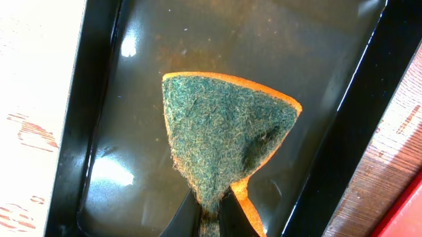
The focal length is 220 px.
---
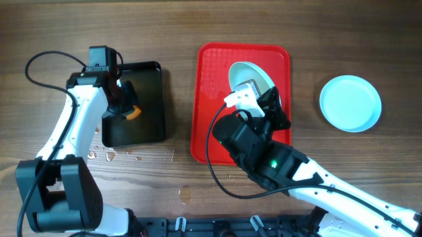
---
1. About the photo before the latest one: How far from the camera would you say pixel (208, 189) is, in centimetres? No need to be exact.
8 cm
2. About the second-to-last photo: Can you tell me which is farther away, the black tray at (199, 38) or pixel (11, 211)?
pixel (11, 211)
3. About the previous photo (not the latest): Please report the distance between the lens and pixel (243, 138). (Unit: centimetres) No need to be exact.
8 cm
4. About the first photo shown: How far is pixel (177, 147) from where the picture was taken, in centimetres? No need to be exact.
9 cm
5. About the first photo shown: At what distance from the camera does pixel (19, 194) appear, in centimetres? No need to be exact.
17 cm
